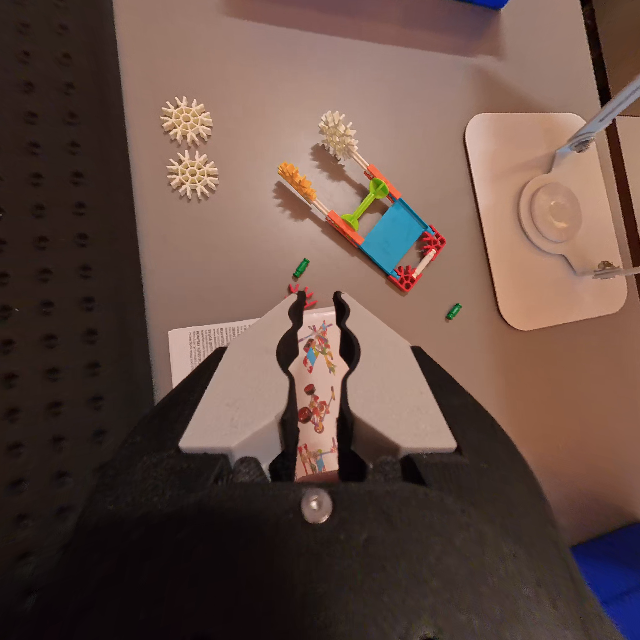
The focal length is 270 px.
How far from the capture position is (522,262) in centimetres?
27.2

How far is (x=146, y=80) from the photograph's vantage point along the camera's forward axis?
217mm

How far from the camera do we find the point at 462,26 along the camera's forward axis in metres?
0.28

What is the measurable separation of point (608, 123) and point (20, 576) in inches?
22.56

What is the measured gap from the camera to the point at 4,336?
0.17m

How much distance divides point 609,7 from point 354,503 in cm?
61.4

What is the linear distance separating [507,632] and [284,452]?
18.3cm

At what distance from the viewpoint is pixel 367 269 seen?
0.796 ft

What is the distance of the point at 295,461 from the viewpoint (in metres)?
0.20

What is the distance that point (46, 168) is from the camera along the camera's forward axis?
0.591 feet

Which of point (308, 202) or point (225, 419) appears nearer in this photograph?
point (225, 419)

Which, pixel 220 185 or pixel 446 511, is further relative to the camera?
pixel 220 185

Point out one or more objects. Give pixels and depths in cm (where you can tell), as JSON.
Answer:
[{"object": "grey table", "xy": [242, 86], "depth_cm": 23.3}, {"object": "small red connector", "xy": [309, 302]}, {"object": "part-built model", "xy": [391, 235], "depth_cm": 24.2}, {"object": "printed leaflet", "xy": [317, 363], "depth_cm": 20.7}]

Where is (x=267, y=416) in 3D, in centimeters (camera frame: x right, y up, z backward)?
(-1.4, -2.5, -7.0)

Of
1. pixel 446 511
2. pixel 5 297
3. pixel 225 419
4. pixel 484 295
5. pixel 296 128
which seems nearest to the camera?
pixel 446 511

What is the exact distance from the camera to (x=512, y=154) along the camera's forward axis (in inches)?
11.03

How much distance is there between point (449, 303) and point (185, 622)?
10.52 inches

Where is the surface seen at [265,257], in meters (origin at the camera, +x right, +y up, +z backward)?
(-0.046, 0.052, -0.225)
